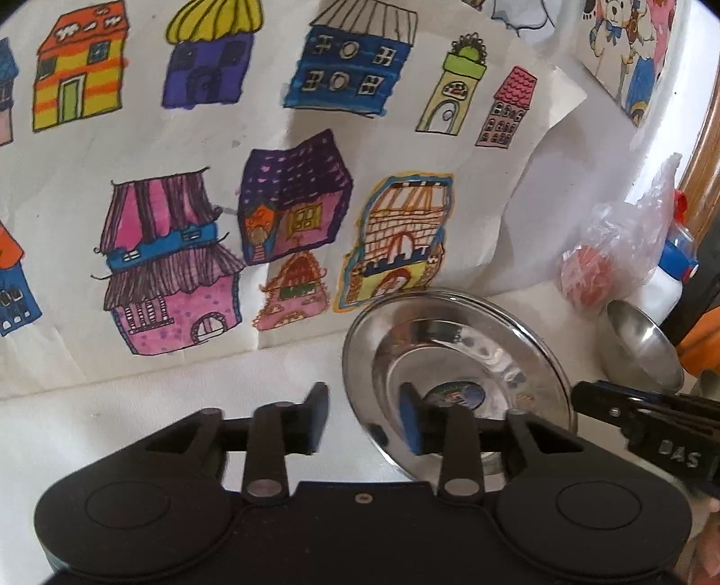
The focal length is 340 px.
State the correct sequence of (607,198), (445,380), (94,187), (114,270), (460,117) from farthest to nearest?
(607,198), (445,380), (460,117), (114,270), (94,187)

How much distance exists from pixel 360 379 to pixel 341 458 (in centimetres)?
4.7

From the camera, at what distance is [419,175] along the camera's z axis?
187mm

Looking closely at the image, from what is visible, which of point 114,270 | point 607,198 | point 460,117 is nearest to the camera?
point 114,270

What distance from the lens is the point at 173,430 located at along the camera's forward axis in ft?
0.252

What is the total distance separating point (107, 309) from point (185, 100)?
11.2cm

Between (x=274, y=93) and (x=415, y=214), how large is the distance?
0.121m

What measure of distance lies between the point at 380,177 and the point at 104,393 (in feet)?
0.688

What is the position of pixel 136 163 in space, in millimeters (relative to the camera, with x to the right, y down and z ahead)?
(-92, -60, 105)

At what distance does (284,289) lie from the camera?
19.4 centimetres

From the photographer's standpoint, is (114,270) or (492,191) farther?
(492,191)

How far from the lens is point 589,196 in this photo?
0.311m

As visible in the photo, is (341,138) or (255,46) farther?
(341,138)

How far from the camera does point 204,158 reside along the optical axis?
0.393ft

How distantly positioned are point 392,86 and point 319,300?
0.442 feet

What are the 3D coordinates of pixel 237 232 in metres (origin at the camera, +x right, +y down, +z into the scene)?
(-0.061, -0.038, 0.153)

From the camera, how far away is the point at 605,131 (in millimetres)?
243

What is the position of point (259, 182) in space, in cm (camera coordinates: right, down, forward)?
(-4.7, -5.8, 14.1)

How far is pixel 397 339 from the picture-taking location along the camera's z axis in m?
0.222

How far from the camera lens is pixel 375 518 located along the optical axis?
5.2 cm

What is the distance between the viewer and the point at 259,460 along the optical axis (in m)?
0.068

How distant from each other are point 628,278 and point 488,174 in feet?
0.738
